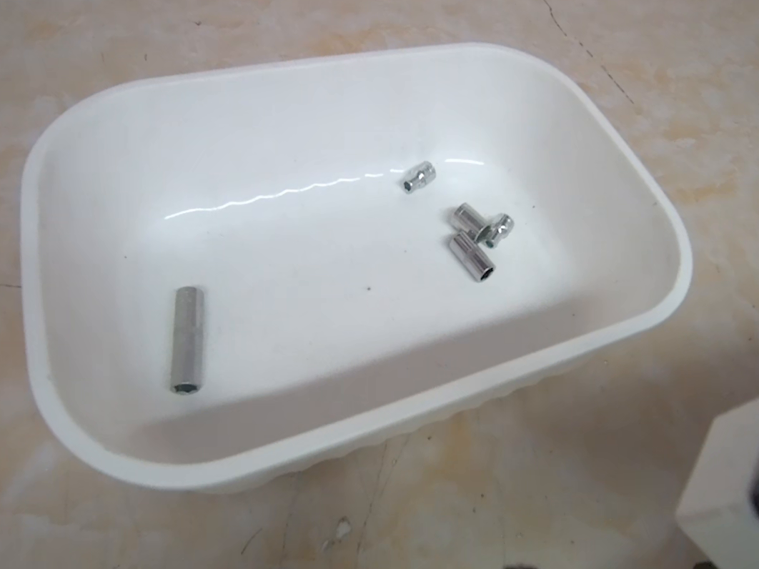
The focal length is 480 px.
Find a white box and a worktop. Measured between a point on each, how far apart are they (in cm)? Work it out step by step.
White box: pixel (675, 268), depth ≈ 19.6 cm
Worktop: pixel (1, 567), depth ≈ 16.9 cm
Gap in the image plane ≈ 27.2 cm
Depth gap = 19.6 - 16.9 = 2.7 cm
Total distance = √(gap in the image plane² + depth gap²) = √(27.2² + 2.7²) = 27.3 cm
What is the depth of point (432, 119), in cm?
26.9
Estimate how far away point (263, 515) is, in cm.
19.0
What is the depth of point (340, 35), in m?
0.35
